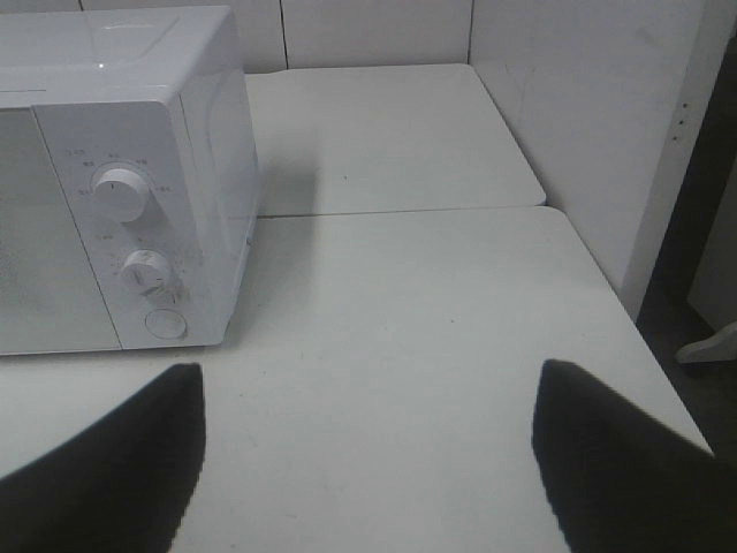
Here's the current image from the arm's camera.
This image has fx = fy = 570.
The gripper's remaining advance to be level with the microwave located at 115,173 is 32cm.
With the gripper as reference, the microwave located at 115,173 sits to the left.
